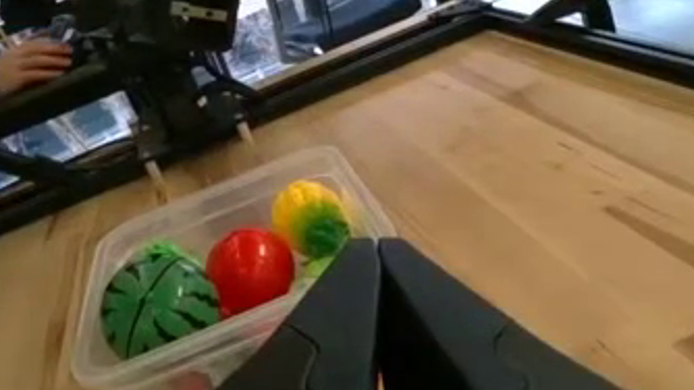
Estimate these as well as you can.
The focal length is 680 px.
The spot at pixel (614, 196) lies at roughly 42 cm from the camera.
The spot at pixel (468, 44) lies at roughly 75 cm from the camera.
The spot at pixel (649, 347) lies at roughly 31 cm from the camera.
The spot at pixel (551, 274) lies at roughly 37 cm from the camera.
